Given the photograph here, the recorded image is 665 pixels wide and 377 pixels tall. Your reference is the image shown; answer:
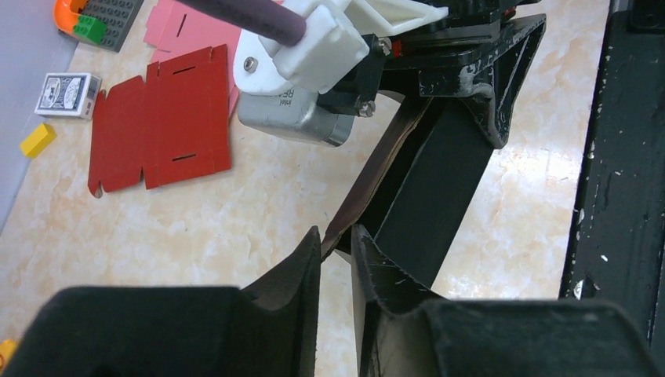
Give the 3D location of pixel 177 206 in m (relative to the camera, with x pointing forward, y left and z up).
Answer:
(0.420, 0.200, -0.022)

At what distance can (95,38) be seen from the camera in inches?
19.58

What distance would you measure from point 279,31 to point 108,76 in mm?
556

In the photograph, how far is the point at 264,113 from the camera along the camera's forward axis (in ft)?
0.39

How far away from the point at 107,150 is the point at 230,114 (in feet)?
0.63

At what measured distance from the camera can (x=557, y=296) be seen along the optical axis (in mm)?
299

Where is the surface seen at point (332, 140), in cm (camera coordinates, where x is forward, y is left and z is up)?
(12.3, 0.2, 1.7)

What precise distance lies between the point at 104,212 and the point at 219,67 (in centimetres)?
24.6

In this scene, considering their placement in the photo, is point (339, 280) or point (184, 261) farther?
point (184, 261)

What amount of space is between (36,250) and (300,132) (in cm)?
54.8

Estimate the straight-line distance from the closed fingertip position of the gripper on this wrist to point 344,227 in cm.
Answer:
0.4

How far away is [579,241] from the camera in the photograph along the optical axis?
0.30 metres

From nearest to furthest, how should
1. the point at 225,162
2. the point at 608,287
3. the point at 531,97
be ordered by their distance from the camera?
the point at 608,287 → the point at 531,97 → the point at 225,162

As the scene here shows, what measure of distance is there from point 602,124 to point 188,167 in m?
0.44

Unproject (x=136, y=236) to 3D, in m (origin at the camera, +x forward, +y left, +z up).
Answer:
(0.427, 0.256, -0.061)

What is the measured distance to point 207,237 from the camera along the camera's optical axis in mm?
401

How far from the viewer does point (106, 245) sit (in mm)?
437

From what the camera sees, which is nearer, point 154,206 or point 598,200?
point 598,200

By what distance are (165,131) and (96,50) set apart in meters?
0.23

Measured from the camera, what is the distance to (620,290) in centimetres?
28.6

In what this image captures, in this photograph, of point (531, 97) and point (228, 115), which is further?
point (228, 115)

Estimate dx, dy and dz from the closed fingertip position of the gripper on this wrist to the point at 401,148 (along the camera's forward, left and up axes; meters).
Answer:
(0.018, -0.031, 0.039)

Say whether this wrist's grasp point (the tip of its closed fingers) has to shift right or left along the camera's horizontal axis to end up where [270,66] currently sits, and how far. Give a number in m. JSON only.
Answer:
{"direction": "left", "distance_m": 0.023}

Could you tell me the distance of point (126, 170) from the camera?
0.44 meters

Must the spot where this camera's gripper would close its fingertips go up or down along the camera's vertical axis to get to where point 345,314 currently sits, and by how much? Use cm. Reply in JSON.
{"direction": "down", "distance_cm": 10.8}

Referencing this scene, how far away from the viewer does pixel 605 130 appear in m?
0.31

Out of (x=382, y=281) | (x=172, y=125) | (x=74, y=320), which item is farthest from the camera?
(x=172, y=125)
